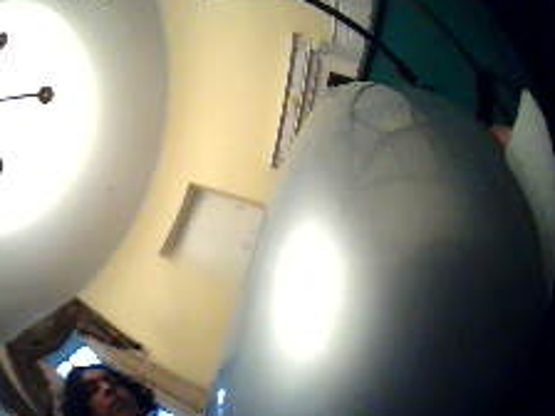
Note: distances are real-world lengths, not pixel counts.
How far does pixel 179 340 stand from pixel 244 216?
7.405ft

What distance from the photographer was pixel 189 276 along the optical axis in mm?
2681

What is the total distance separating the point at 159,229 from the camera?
10.023 feet

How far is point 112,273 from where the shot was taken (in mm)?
2324

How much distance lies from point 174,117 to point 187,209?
1.79 meters

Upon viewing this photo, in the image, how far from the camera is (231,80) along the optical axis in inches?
106.43

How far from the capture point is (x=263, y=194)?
10.446 ft

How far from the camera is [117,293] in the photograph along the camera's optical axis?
2145 mm

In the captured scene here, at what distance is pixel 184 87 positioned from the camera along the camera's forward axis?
282.7cm

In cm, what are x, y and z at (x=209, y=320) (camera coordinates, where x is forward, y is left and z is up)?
(231.4, 89.2, -160.7)

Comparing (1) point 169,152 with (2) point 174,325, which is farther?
(1) point 169,152

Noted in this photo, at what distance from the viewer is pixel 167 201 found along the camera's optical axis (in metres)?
3.30

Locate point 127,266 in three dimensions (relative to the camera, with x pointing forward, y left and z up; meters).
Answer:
(2.489, 2.479, -0.996)

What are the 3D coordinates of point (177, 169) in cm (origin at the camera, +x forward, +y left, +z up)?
(330.6, 188.6, 77.1)

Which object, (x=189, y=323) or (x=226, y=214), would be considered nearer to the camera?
(x=189, y=323)

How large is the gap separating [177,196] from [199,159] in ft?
2.81

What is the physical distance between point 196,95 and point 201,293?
3.33 metres

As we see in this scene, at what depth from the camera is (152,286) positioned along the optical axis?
2410 millimetres

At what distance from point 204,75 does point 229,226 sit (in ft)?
8.86

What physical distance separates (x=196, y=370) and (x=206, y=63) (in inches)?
184.11
